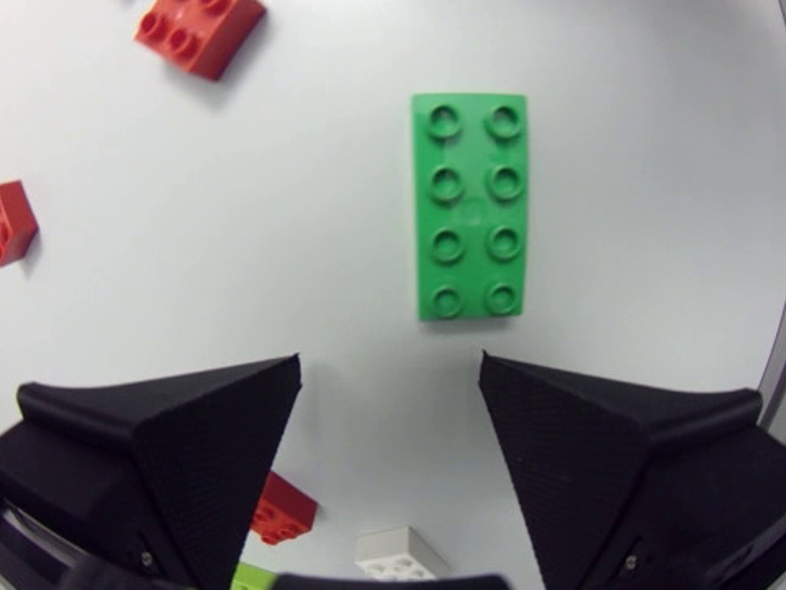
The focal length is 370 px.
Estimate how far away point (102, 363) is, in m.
0.143
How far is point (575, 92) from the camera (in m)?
0.102
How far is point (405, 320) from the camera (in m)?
0.127
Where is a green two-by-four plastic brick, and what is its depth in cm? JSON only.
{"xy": [472, 205], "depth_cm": 9.6}
